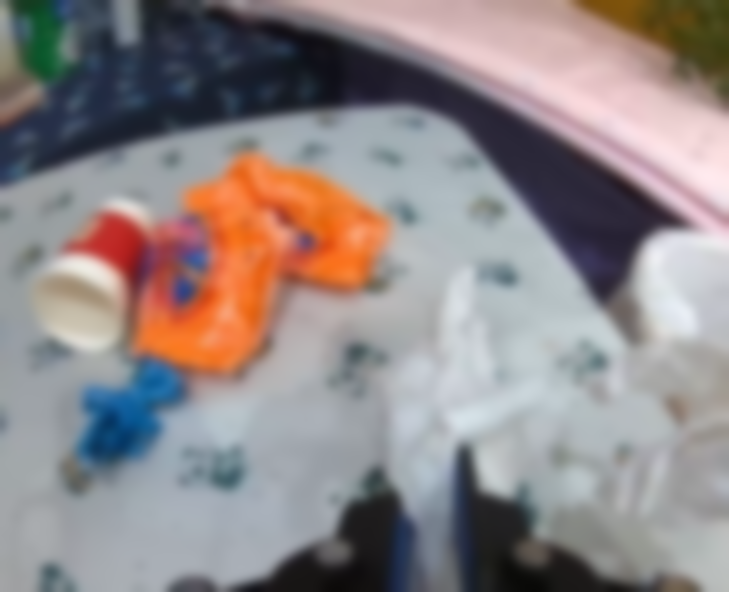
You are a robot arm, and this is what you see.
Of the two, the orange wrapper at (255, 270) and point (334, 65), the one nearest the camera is the orange wrapper at (255, 270).
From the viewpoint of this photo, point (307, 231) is 13 in away.
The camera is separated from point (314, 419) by 9 in.
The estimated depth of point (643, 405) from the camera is 10 in.
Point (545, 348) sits 11 in from the camera.
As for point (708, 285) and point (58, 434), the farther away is point (708, 285).
